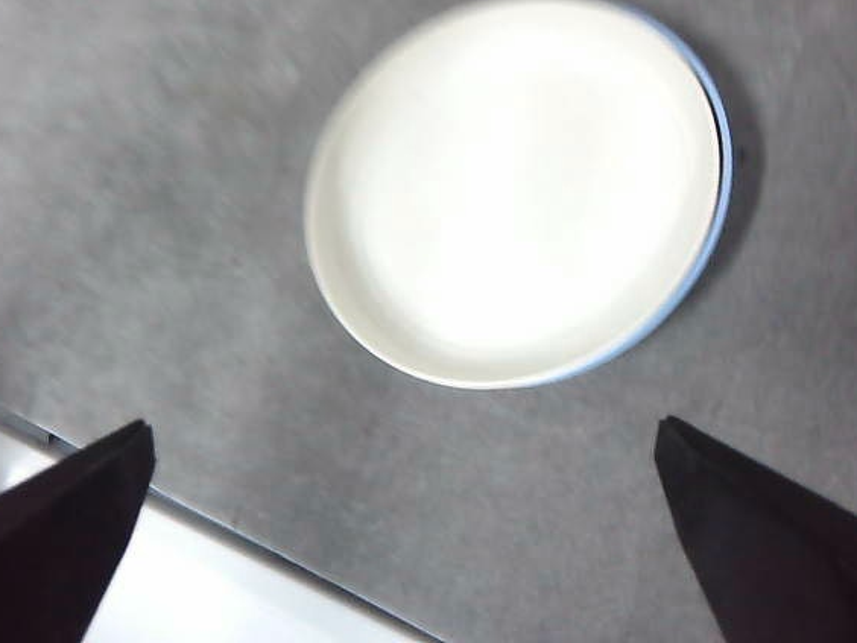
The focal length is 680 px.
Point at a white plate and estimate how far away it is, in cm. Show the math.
Location: (518, 180)
Opposite edges: (307, 190), (728, 190)
Size in the image = 728 - 307 = 421 px
Physical size ≈ 22.0 cm
Depth = focal length × physical size / size in the image = 680 × 22.0 / 421 = 35.5 cm
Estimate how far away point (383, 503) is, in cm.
35.8
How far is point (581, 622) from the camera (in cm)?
29.8
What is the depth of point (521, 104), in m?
0.36
